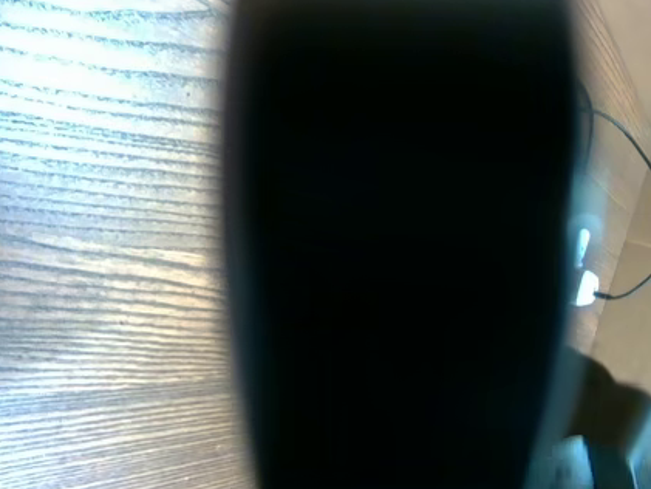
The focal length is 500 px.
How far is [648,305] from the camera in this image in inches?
37.11

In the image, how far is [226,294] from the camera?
29.6cm

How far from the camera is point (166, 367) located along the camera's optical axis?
280 millimetres

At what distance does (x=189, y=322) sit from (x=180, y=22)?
5.96 inches

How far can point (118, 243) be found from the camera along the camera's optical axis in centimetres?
24.4

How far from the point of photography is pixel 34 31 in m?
0.201

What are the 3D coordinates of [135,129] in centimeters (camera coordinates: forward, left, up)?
(23.6, 8.5, 5.2)

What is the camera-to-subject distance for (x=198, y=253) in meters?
0.275

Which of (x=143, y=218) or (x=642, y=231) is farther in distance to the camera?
(x=642, y=231)

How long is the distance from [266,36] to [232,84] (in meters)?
0.030

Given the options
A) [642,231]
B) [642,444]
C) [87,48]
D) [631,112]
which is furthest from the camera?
[642,231]

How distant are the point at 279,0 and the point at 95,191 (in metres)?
0.130

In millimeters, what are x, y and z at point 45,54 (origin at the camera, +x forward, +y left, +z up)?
(205, 107, 73)

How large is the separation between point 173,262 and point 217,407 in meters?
0.101

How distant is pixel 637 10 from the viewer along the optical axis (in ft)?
1.831

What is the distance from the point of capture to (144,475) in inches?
11.35

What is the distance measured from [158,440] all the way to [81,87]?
0.615 ft

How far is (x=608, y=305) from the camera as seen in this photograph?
99.2 centimetres

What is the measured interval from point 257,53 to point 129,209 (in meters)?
0.102

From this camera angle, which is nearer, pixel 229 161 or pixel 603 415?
pixel 603 415

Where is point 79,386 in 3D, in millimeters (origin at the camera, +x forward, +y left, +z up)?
(250, 115, -67)

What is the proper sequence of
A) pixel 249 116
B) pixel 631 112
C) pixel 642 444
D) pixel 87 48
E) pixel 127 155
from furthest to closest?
pixel 631 112, pixel 249 116, pixel 127 155, pixel 87 48, pixel 642 444

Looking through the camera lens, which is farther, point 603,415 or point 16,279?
point 16,279
